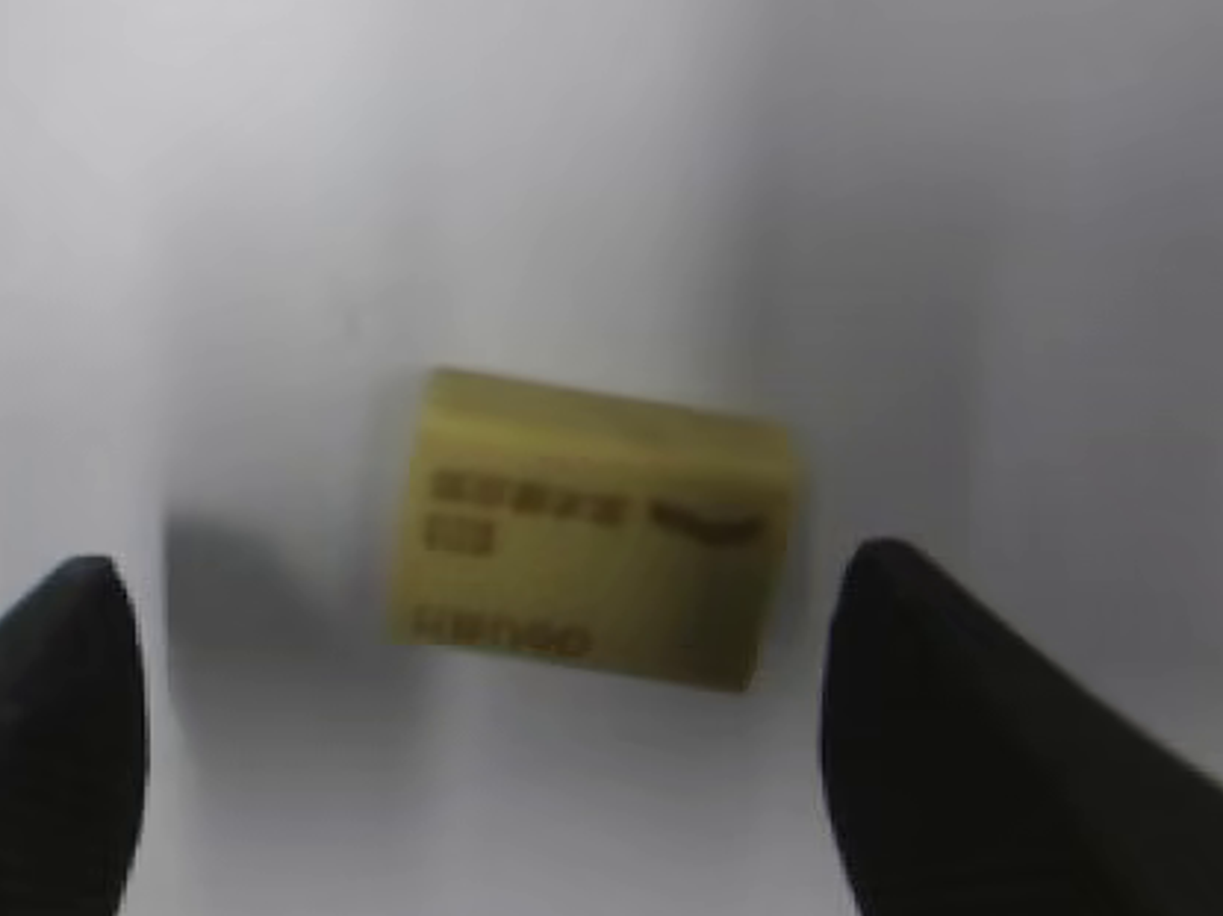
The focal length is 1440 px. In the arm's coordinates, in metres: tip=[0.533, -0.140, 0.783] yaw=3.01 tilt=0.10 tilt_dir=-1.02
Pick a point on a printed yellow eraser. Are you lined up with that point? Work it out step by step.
Printed yellow eraser: pixel (599, 525)
Going straight down, the gripper lands at: (496, 657)
Error right in the image ≈ 0.008 m
Error up in the image ≈ 0.013 m
Image right, in the arm's axes = (cos(yaw), sin(yaw)) = (cos(3.01), sin(3.01)) = (-0.991, 0.131)
Image up, in the arm's axes = (-sin(yaw), cos(yaw)) = (-0.131, -0.991)
Move = error right · image right + error up · image up = 0.008 · (-0.991, 0.131) + 0.013 · (-0.131, -0.991) = (-0.010, -0.012) m
New position = tip + move = (0.533, -0.140) + (-0.010, -0.012) = (0.523, -0.152) m
Distance to move = √((-0.010)² + (-0.012)²) = 0.016 m
Lined up (within 0.02 m)? 0.016 < 0.02, so yes
